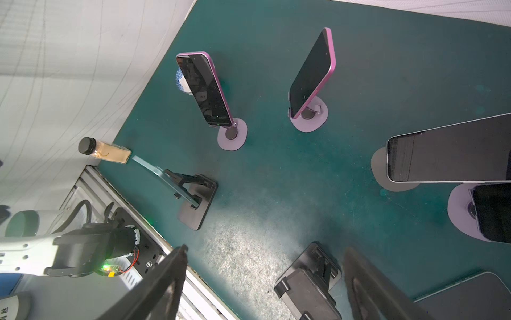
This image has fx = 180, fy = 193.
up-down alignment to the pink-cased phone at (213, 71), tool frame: 7.1 cm up
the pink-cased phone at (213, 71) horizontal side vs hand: left
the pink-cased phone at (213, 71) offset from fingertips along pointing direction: 28.4 cm
